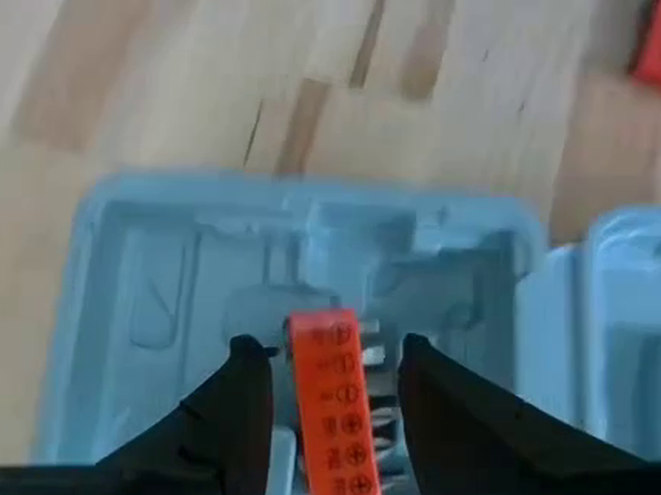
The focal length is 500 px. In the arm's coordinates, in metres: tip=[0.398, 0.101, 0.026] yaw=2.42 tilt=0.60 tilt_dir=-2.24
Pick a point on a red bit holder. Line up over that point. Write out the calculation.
Red bit holder: pixel (330, 409)
Spot straight below the gripper: (337, 369)
Offset right in the image ≈ -0.001 m
Offset up in the image ≈ -0.009 m
Image right, in the arm's axes = (cos(yaw), sin(yaw)) = (cos(2.42), sin(2.42)) = (-0.751, 0.661)
Image up, in the arm's axes = (-sin(yaw), cos(yaw)) = (-0.661, -0.751)
Move = offset right × image right + offset up × image up = -0.001 × (-0.751, 0.661) + (-0.009) × (-0.661, -0.751) = (0.007, 0.006) m
New position = tip + move = (0.398, 0.101) + (0.007, 0.006) = (0.405, 0.107) m
Length of the move = √(0.007² + 0.006²) = 0.009 m
Lined up before moving (within 0.02 m)? 0.009 < 0.02, so yes
